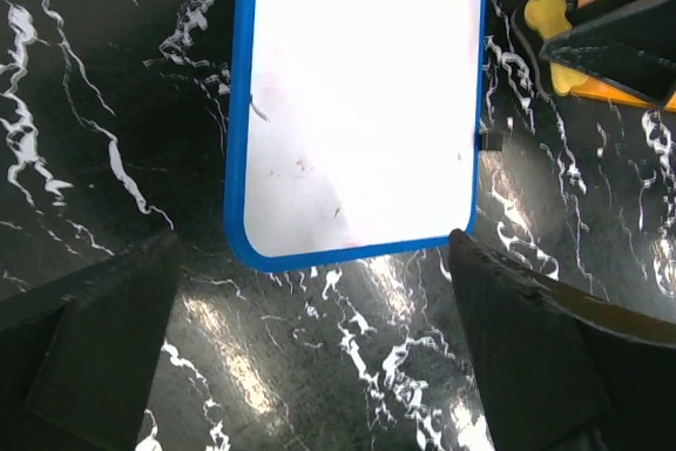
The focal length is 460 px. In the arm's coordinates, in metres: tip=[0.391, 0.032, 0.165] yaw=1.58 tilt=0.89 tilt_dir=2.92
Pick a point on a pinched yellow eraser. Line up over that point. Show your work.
Pinched yellow eraser: at (546, 19)
Spot straight below the gripper: (291, 228)
Error right in the image ≈ 0.208 m
Error up in the image ≈ 0.138 m
Image right, in the arm's axes = (cos(yaw), sin(yaw)) = (cos(1.58), sin(1.58)) = (-0.009, 1.000)
Image up, in the arm's axes = (-sin(yaw), cos(yaw)) = (-1.000, -0.009)
Move = error right × image right + error up × image up = 0.208 × (-0.009, 1.000) + 0.138 × (-1.000, -0.009) = (-0.140, 0.207) m
Goal = tip + move = (0.391, 0.032) + (-0.140, 0.207) = (0.251, 0.239) m
Length of the move = √((-0.140)² + 0.207²) = 0.250 m
Already lined up (within 0.02 m)? 0.250 ≥ 0.02, so no
